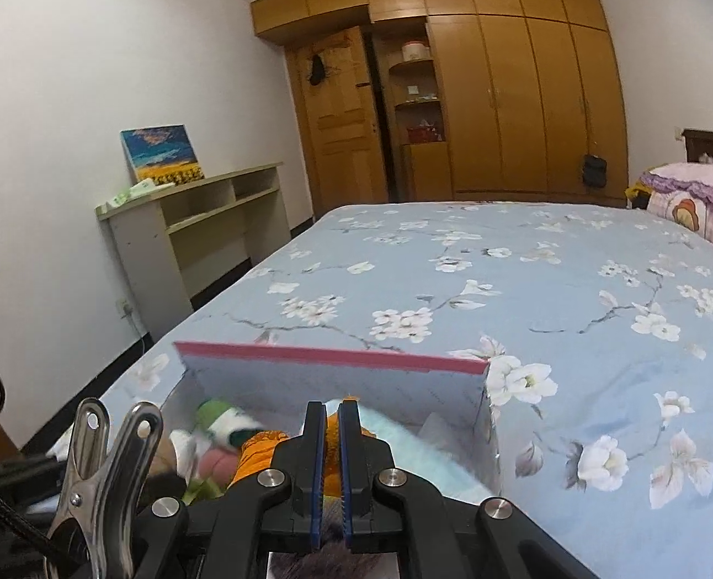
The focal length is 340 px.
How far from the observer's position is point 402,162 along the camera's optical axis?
303.1cm

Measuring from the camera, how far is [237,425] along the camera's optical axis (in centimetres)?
24.5

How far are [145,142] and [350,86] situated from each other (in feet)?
6.64

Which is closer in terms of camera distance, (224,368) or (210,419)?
(210,419)

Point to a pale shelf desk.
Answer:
[202,218]

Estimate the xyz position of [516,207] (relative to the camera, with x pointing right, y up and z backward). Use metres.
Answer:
(0.602, 0.317, -1.155)

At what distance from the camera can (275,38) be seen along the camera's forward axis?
8.468ft

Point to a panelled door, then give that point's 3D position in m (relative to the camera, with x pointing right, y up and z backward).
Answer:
(340, 118), at (-0.127, 1.638, -2.966)

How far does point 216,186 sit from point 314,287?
1.30 meters

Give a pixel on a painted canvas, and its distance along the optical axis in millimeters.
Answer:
[161, 153], 1510 millimeters

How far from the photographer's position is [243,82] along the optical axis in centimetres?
228.1

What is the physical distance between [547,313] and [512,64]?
102.23 inches

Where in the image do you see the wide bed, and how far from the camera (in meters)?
(527,306), 0.479 meters

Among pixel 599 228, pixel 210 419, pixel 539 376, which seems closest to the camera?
pixel 210 419

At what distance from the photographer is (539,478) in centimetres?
20.5

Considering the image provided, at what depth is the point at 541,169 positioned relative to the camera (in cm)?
232.1

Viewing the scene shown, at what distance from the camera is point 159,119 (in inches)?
59.57

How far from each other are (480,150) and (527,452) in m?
2.66

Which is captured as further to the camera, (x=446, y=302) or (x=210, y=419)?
(x=446, y=302)

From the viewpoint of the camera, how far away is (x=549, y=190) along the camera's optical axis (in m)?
2.37

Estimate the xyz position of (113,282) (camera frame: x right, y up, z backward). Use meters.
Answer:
(-1.122, 0.060, -1.293)
